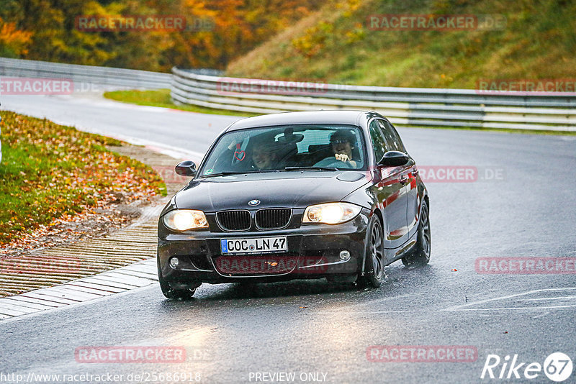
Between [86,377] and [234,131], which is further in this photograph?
[234,131]

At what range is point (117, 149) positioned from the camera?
42.3 meters

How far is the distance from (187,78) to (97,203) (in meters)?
42.8

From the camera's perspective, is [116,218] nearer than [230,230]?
No

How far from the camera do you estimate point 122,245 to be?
2402 cm

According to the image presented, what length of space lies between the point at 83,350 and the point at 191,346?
833 mm

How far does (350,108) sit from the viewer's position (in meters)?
59.9

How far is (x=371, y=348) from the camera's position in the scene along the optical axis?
13.1 meters

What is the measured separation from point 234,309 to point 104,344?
2228 mm

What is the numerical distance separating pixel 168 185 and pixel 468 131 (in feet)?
67.6

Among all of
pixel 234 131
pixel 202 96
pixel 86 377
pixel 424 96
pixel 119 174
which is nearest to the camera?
pixel 86 377

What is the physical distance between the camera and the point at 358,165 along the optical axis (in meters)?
19.0

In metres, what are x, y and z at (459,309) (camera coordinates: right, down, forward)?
(1.36, 0.93, 15.69)

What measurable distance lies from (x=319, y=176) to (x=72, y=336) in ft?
12.3

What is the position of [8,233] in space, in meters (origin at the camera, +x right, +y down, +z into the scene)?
(-3.52, 0.52, 24.92)

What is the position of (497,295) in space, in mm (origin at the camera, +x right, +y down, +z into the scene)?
(1786, 882, 16937)

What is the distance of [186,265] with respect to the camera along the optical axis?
17.2 metres

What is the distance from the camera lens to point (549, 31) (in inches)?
2936

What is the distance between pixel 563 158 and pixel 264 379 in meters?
28.4

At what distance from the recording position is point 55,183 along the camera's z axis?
3131cm

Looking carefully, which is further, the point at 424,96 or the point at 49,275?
the point at 424,96

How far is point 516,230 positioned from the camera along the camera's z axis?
24422mm

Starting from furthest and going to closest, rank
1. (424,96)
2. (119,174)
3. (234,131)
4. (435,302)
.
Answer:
1. (424,96)
2. (119,174)
3. (234,131)
4. (435,302)
